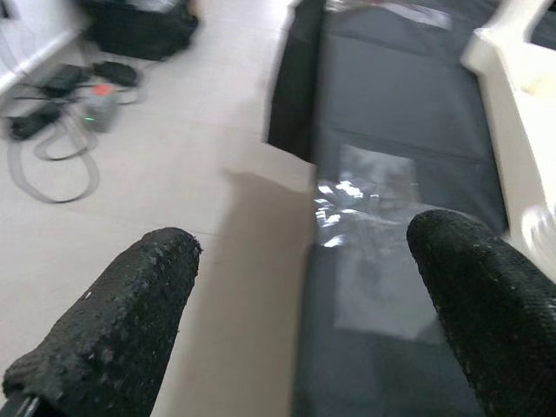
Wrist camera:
The surface at <68, 148> — depth? Roughly is fine. Don't use digits. Answer: one thousand one hundred eighty-three millimetres
Measure how far the surface at <324, 403> and the surface at <68, 148> are from each other. Roughly is fine. Don't use digits. Answer: one thousand two hundred sixty-seven millimetres
Distance, the surface at <460, 310> to the surface at <287, 64>? Roughly is fine. Don't use digits. Answer: eight hundred sixty-eight millimetres
What's the distance to the surface at <460, 310> from the camera position? Roughly is fine. Don't use digits. Answer: seventy-seven millimetres
What is the depth value of the surface at <324, 403>? Roughly is fine. Don't use digits. Answer: one hundred eighty-seven millimetres
